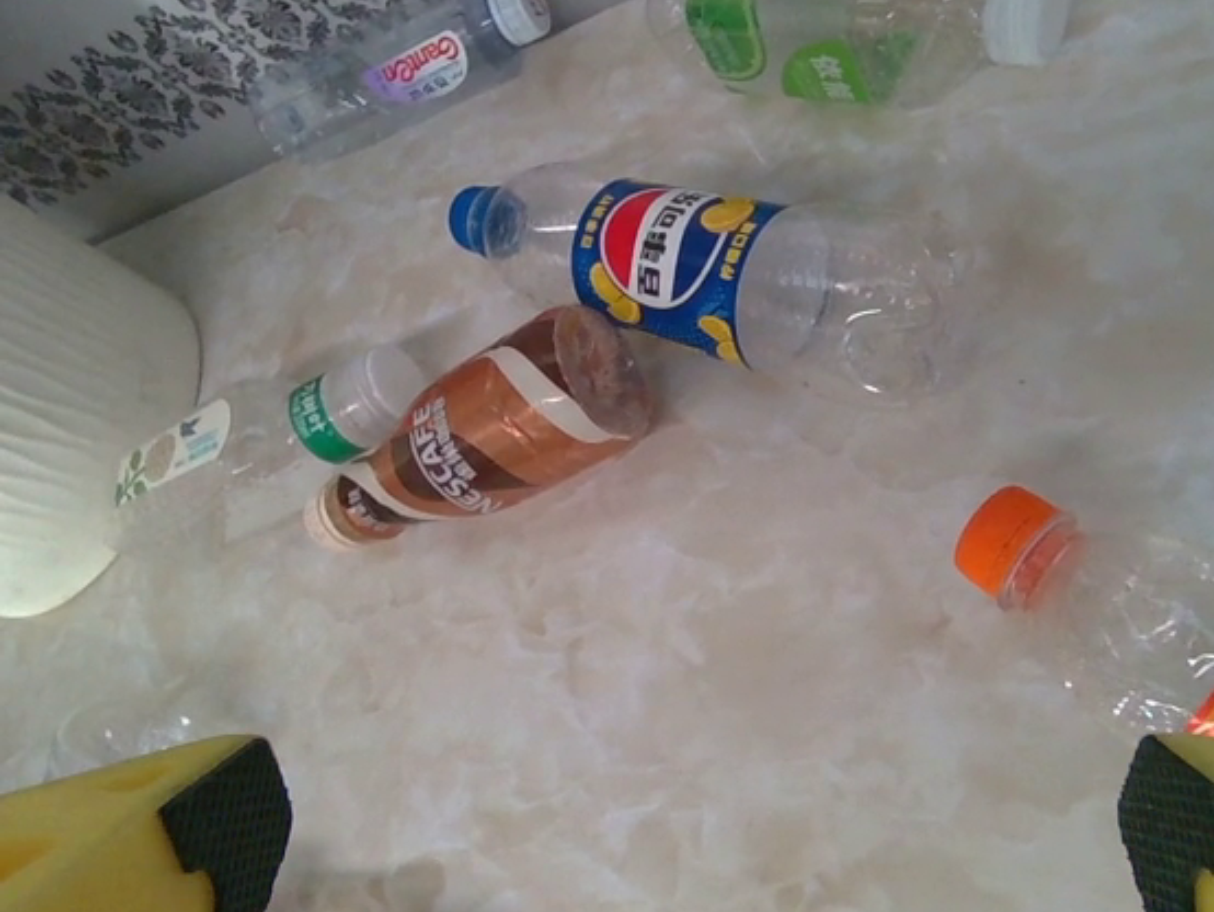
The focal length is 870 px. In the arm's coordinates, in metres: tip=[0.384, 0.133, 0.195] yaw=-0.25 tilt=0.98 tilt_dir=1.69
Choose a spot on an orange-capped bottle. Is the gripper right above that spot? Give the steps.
Orange-capped bottle: pixel (1096, 586)
Going straight down, the gripper lands at: (1007, 821)
Error right in the image ≈ 0.034 m
Error up in the image ≈ 0.061 m
Image right, in the arm's axes = (cos(yaw), sin(yaw)) = (cos(-0.25), sin(-0.25)) = (0.969, -0.247)
Image up, in the arm's axes = (-sin(yaw), cos(yaw)) = (0.247, 0.969)
Move = error right × image right + error up × image up = 0.034 × (0.969, -0.247) + 0.061 × (0.247, 0.969) = (0.048, 0.051) m
Goal = tip + move = (0.384, 0.133) + (0.048, 0.051) = (0.432, 0.184) m
Length of the move = √(0.048² + 0.051²) = 0.070 m
Lined up (within 0.02 m)? 0.070 ≥ 0.02, so no
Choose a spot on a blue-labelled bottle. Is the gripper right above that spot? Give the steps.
Blue-labelled bottle: pixel (702, 268)
Going straight down, the gripper lands at: (1007, 821)
Error right in the image ≈ -0.062 m
Error up in the image ≈ 0.168 m
Image right, in the arm's axes = (cos(yaw), sin(yaw)) = (cos(-0.25), sin(-0.25)) = (0.969, -0.247)
Image up, in the arm's axes = (-sin(yaw), cos(yaw)) = (0.247, 0.969)
Move = error right × image right + error up × image up = -0.062 × (0.969, -0.247) + 0.168 × (0.247, 0.969) = (-0.019, 0.178) m
Goal = tip + move = (0.384, 0.133) + (-0.019, 0.178) = (0.365, 0.311) m
Length of the move = √((-0.019)² + 0.178²) = 0.179 m
Lined up (within 0.02 m)? 0.179 ≥ 0.02, so no
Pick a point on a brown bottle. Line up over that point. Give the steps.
Brown bottle: pixel (494, 432)
Going straight down, the gripper lands at: (1007, 821)
Error right in the image ≈ -0.147 m
Error up in the image ≈ 0.128 m
Image right, in the arm's axes = (cos(yaw), sin(yaw)) = (cos(-0.25), sin(-0.25)) = (0.969, -0.247)
Image up, in the arm's axes = (-sin(yaw), cos(yaw)) = (0.247, 0.969)
Move = error right × image right + error up × image up = -0.147 × (0.969, -0.247) + 0.128 × (0.247, 0.969) = (-0.111, 0.160) m
Goal = tip + move = (0.384, 0.133) + (-0.111, 0.160) = (0.273, 0.293) m
Length of the move = √((-0.111)² + 0.160²) = 0.195 m
Lined up before the move (within 0.02 m)? 0.195 ≥ 0.02, so no
